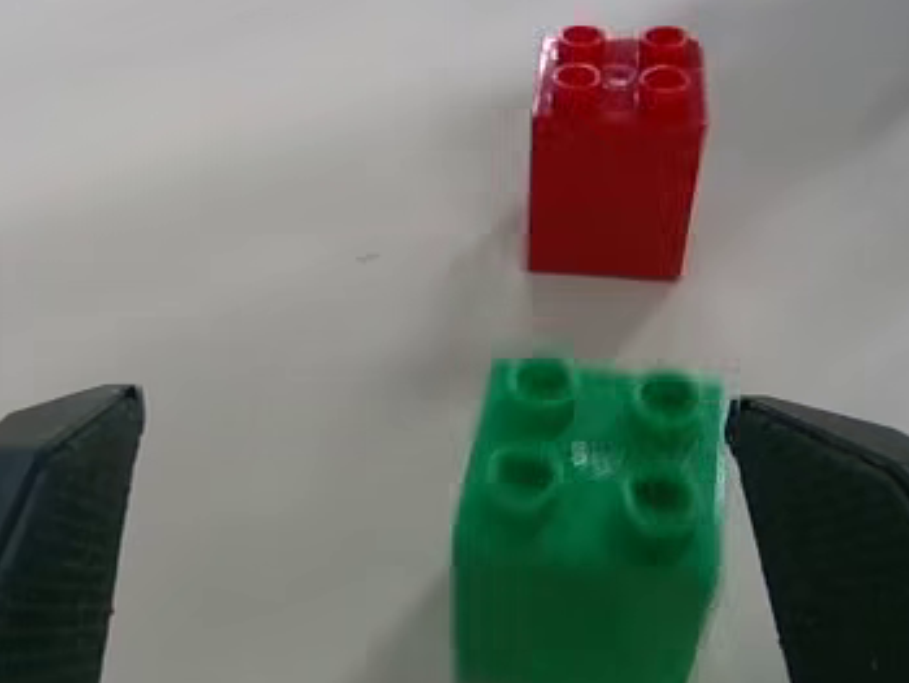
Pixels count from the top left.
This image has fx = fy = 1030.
1. Which is closer to where the photo was taken from, the green cube seen at 588,567 or the red cube seen at 619,154?
1) the green cube
2) the red cube
1
2. How wide is the red cube seen at 619,154, so I know how far to open the claw?
1) 1.2 centimetres
2) 3.1 centimetres
3) 4.9 centimetres
4) 1.9 centimetres
2
3. Please, the length of the red cube seen at 619,154?
1) 4.7 centimetres
2) 1.3 centimetres
3) 2.5 centimetres
4) 0.7 centimetres
1
